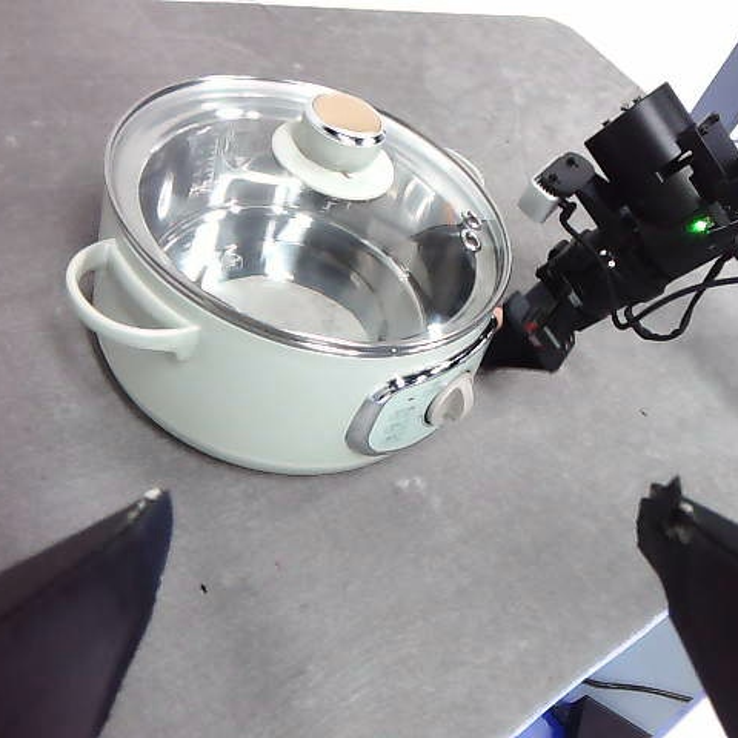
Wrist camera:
Tell me how far into the scene the lid sits, measured from the camera. Answer: 37.2 centimeters
I'd like the real length of the lid, please. Answer: 23.7 centimeters
dist the pot seen at (291, 385) to the lid seen at (329, 183)? Answer: 11.0 centimeters
